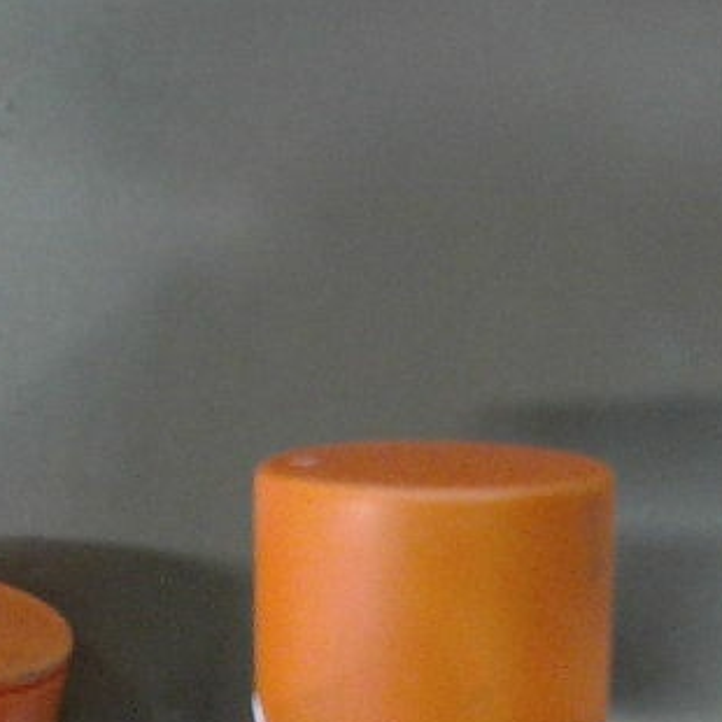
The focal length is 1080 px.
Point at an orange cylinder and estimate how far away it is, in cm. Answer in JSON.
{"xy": [434, 576], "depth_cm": 12.0}
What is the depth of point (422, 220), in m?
0.179
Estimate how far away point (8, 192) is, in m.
0.177
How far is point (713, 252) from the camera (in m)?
0.180
